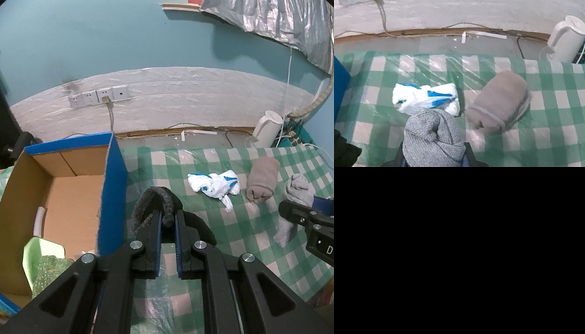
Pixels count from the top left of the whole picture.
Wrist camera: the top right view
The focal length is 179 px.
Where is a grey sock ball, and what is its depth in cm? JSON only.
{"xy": [432, 147], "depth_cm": 9.4}
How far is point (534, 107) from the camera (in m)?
0.279
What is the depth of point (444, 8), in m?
0.761
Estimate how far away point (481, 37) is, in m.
0.850
